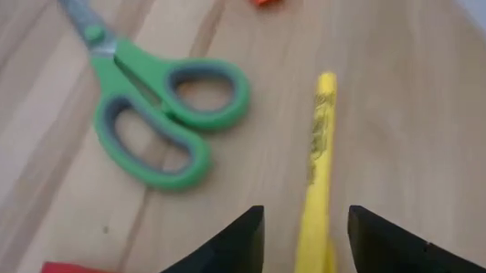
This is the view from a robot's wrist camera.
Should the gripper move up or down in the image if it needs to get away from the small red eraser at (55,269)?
up
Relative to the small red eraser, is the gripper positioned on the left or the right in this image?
right
